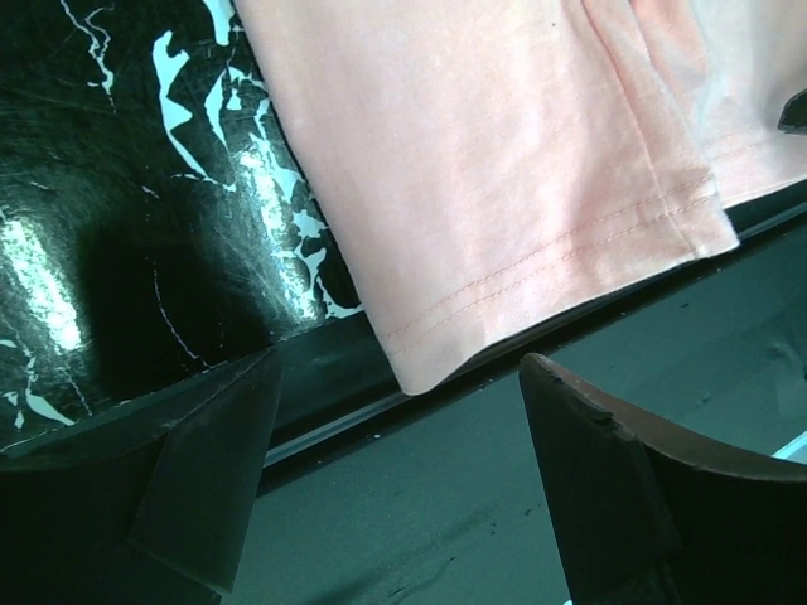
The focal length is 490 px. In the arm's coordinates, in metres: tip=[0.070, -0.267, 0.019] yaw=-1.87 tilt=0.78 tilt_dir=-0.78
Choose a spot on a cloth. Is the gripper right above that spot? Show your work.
Cloth: at (517, 158)
Spot straight below the gripper: (391, 365)
Error right in the image ≈ 0.043 m
Error up in the image ≈ 0.065 m
Image right, in the arm's axes = (cos(yaw), sin(yaw)) = (cos(-1.87), sin(-1.87)) = (-0.295, -0.956)
Image up, in the arm's axes = (-sin(yaw), cos(yaw)) = (0.956, -0.295)
Move = error right × image right + error up × image up = 0.043 × (-0.295, -0.956) + 0.065 × (0.956, -0.295) = (0.049, -0.060) m
Target = tip + move = (0.070, -0.267) + (0.049, -0.060) = (0.119, -0.327) m
Length of the move = √(0.049² + (-0.060)²) = 0.077 m
Lined up (within 0.02 m)? 0.077 ≥ 0.02, so no
